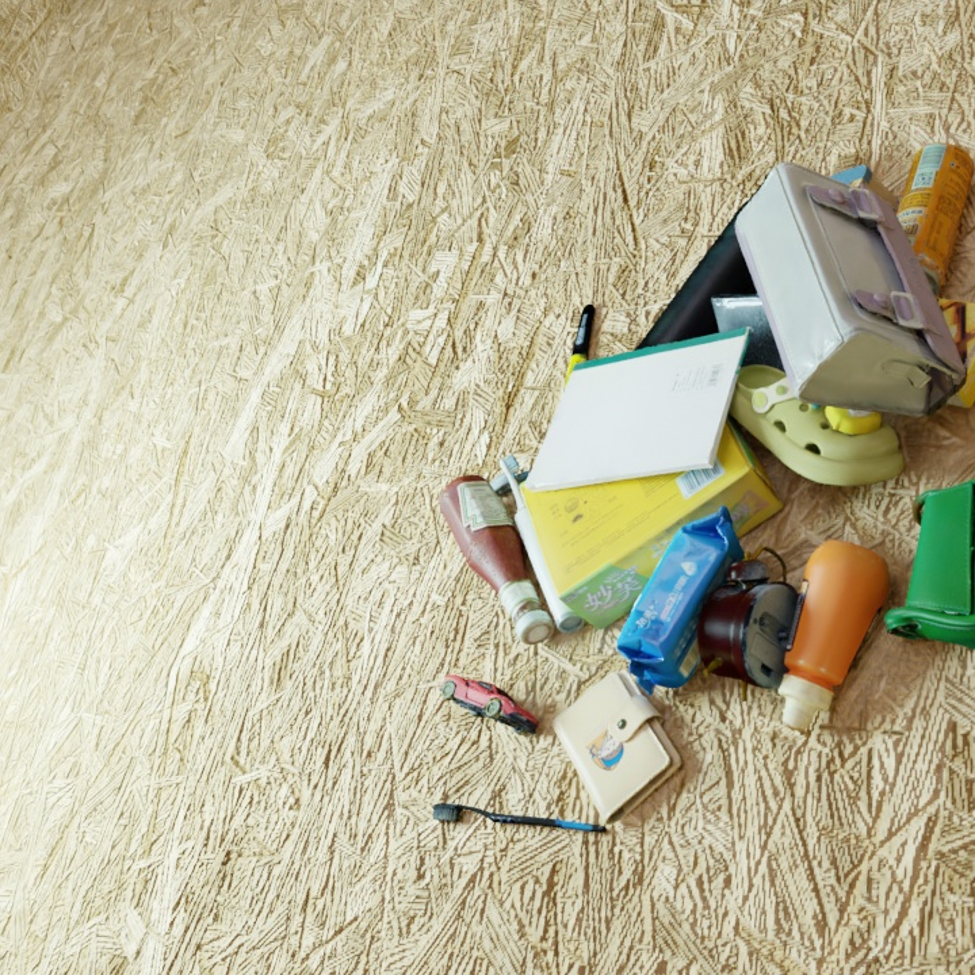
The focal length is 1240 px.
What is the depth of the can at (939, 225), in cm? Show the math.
Opposite edges: (969, 155), (933, 291)
Actual span ≈ 12.8 cm
Span in pixels = sqrt((969 - 933)^2 + (291 - 155)^2) = 141 px
Depth = focal length * actual span / span in pixels = 1240 * 12.8 / 141 = 112.6 cm
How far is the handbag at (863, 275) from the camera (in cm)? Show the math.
Opposite edges: (788, 164), (894, 415)
Actual span ≈ 22.4 cm
Span in pixels = sqrt((894 - 788)^2 + (415 - 164)^2) = 272 px
Depth = focal length * actual span / span in pixels = 1240 * 22.4 / 272 = 102.1 cm
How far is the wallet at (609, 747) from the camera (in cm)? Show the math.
Opposite edges: (590, 687), (644, 798)
Actual span ≈ 10.3 cm
Span in pixels = sqrt((644 - 590)^2 + (798 - 687)^2) = 123 px
Depth = focal length * actual span / span in pixels = 1240 * 10.3 / 123 = 103.8 cm
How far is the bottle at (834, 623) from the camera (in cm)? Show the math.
Opposite edges: (849, 542), (806, 730)
Actual span ≈ 15.0 cm
Span in pixels = sqrt((849 - 806)^2 + (730 - 542)^2) = 193 px
Depth = focal length * actual span / span in pixels = 1240 * 15.0 / 193 = 96.4 cm
